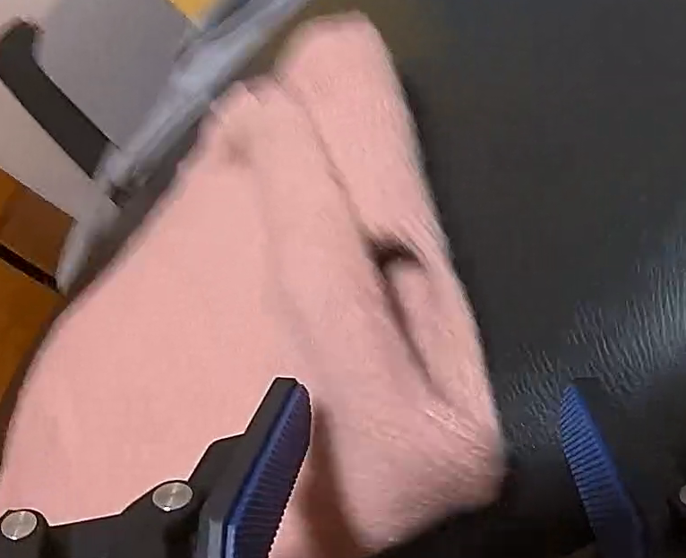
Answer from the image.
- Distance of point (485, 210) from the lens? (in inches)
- 6.8 inches
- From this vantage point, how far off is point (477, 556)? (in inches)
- 5.0 inches
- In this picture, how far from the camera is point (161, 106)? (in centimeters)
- 101.3 centimeters
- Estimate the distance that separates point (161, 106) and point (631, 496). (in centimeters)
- 109.0 centimeters
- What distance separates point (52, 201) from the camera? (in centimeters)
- 160.2 centimeters
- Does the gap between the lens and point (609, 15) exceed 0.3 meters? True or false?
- false
